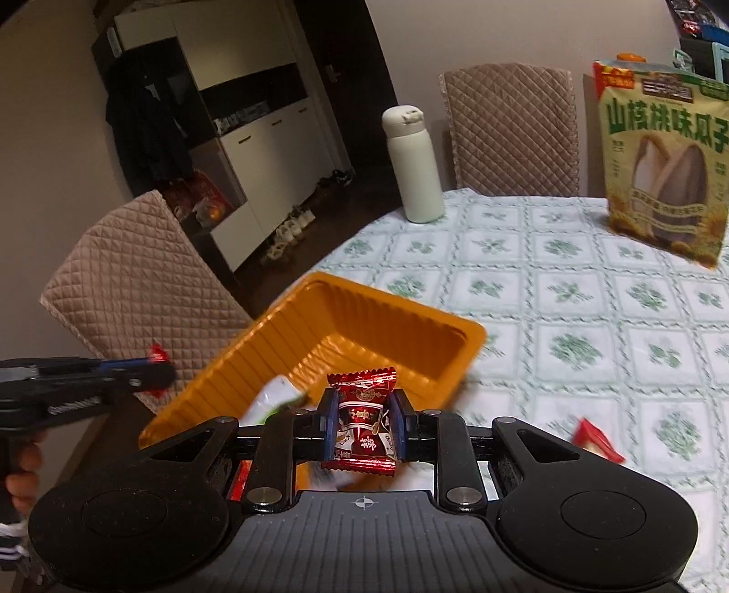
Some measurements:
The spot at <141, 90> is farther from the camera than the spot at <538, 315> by 1.07 meters.
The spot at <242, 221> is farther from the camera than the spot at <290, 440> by 2.01 meters.
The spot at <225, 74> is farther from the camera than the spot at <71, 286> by 1.17 meters.
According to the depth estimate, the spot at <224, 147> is 1.85 meters from the camera.
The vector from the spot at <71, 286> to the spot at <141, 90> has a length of 1.68 meters.
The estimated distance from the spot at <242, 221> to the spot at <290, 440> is 2.25 meters.
